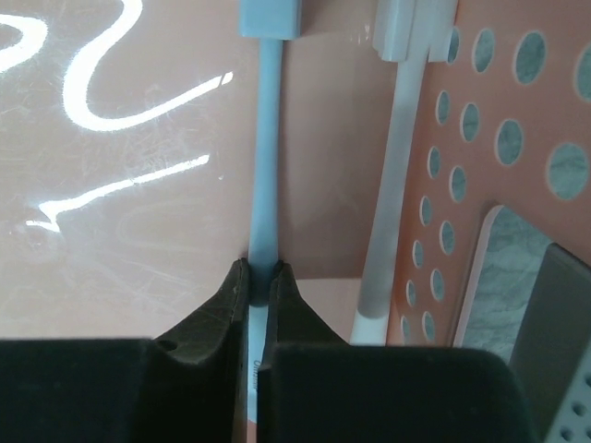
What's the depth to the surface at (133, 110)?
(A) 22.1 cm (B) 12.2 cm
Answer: B
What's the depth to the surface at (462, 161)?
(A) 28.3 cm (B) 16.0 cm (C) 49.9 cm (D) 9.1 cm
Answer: D
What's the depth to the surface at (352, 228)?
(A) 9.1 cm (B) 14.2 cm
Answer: B
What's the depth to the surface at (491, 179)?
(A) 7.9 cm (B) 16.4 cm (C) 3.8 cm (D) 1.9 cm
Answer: A
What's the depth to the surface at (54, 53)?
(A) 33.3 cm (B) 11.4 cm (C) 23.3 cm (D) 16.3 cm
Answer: B
